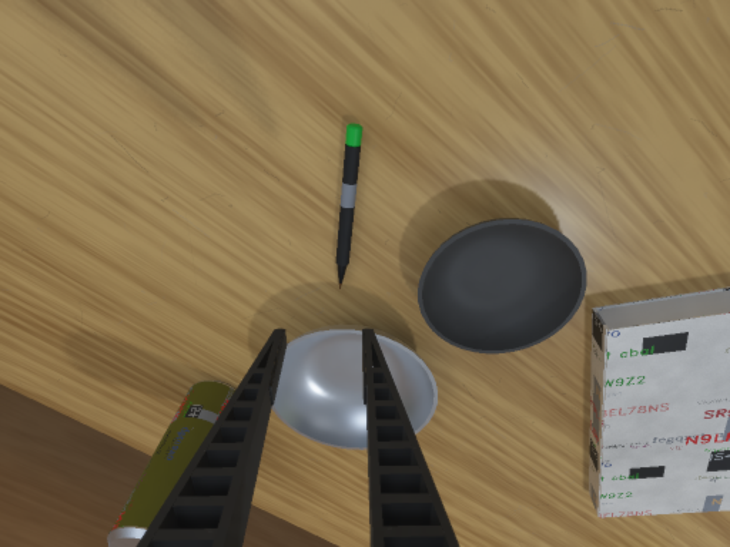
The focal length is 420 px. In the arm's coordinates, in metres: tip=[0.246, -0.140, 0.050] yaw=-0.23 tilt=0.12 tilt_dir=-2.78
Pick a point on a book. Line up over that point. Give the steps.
Book: at (660, 405)
Going straight down, the gripper lands at: (349, 230)
Gap right in the image ≈ 0.240 m
Gap up in the image ≈ -0.127 m
Image right, in the arm's axes = (cos(yaw), sin(yaw)) = (cos(-0.23), sin(-0.23)) = (0.974, -0.228)
Image up, in the arm's axes = (-sin(yaw), cos(yaw)) = (0.228, 0.974)
Move = gap right * image right + gap up * image up = 0.240 * (0.974, -0.228) + (-0.127) * (0.228, 0.974) = (0.205, -0.178) m
New position = tip + move = (0.246, -0.140) + (0.205, -0.178) = (0.451, -0.318) m
Distance to move = sqrt(0.205^2 + (-0.178)^2) = 0.271 m
Lined up before the move (within 0.02 m)? 0.271 >= 0.02, so no
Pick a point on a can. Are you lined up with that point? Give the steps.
Can: at (170, 459)
Going straight down, the gripper lands at: (349, 230)
Gap right in the image ≈ -0.126 m
Gap up in the image ≈ -0.159 m
Image right, in the arm's axes = (cos(yaw), sin(yaw)) = (cos(-0.23), sin(-0.23)) = (0.974, -0.228)
Image up, in the arm's axes = (-sin(yaw), cos(yaw)) = (0.228, 0.974)
Move = gap right * image right + gap up * image up = -0.126 * (0.974, -0.228) + (-0.159) * (0.228, 0.974) = (-0.159, -0.126) m
New position = tip + move = (0.246, -0.140) + (-0.159, -0.126) = (0.087, -0.266) m
Distance to move = sqrt((-0.159)^2 + (-0.126)^2) = 0.203 m
Lined up (within 0.02 m)? 0.203 >= 0.02, so no
